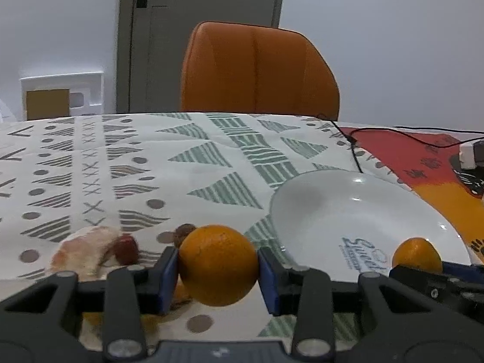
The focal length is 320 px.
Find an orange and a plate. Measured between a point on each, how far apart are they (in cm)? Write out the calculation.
Orange: pixel (219, 264), depth: about 12.6 cm
Plate: pixel (341, 223), depth: about 32.0 cm
Gap in the image plane: about 13.0 cm
Depth gap = 32.0 - 12.6 = 19.4 cm
Distance = sqrt(gap in the image plane^2 + depth gap^2) = sqrt(13.0^2 + 19.4^2) = 23.4 cm
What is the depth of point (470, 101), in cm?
70.0
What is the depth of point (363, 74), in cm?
114.2
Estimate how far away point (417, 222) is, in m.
0.305
